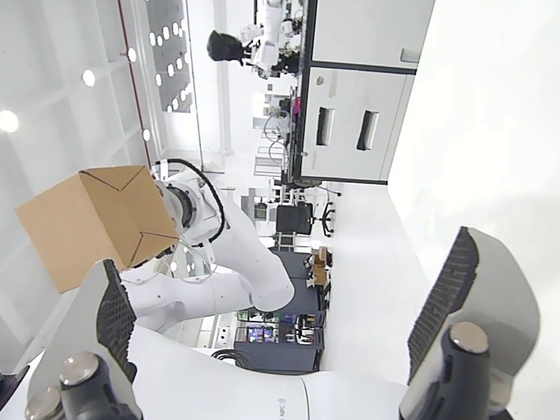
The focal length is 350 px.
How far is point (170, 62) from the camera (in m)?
6.170
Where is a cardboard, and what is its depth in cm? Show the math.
Pixel: (102, 212)
Endpoints: (74, 174), (121, 269)
Size in pixels = √((121 − 74)² + (269 − 174)²) = 106 px
Physical size ≈ 7.9 cm
Distance = focal length × physical size ÷ size in pixels = 350 × 7.9 ÷ 106 = 26.1 cm
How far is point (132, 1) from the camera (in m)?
5.435
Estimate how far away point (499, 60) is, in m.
0.414
